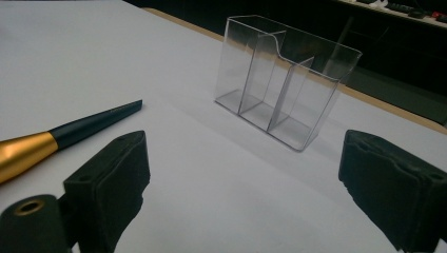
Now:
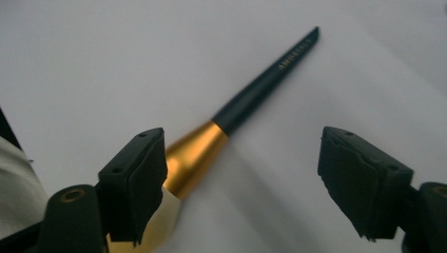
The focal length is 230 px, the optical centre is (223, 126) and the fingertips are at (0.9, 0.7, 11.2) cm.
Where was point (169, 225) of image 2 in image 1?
out of view
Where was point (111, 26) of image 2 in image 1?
out of view
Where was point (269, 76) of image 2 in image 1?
[102, 115]
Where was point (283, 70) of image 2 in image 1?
[113, 113]
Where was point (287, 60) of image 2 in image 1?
[117, 109]
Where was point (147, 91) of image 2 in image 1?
out of view
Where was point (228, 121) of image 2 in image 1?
[61, 134]
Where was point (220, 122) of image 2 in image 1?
[54, 133]
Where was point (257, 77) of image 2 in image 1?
[94, 116]
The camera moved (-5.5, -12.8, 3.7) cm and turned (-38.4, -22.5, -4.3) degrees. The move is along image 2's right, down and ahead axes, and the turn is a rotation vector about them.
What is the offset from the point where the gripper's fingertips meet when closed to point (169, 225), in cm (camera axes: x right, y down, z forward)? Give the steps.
Match in image 1: out of view, so can't triangulate
Depth ≈ 14.2 cm
Right of the camera = (x − centre x) × depth ÷ focal length = (169 − 223) × 14.2 ÷ 230 = -3.3 cm
Down from the camera = (y − centre y) × depth ÷ focal length = (225 − 126) × 14.2 ÷ 230 = 6.1 cm
From the fingertips = (right, down, depth) − fingertips = (-3.3, 6.1, 14.2) − (0.9, 0.7, 11.2) = (-4.2, 5.4, 3.0) cm
Between the fingers? no
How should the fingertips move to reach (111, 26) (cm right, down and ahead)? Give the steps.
Match in image 1: out of view, so can't triangulate
Depth ≈ 18.4 cm
Right of the camera = (x − centre x) × depth ÷ focal length = (111 − 223) × 18.4 ÷ 230 = -9.0 cm
Down from the camera = (y − centre y) × depth ÷ focal length = (26 − 126) × 18.4 ÷ 230 = -8.0 cm
From the fingertips = (right, down, depth) − fingertips = (-9.0, -8.0, 18.4) − (0.9, 0.7, 11.2) = (-9.9, -8.7, 7.2) cm
Between the fingers? no
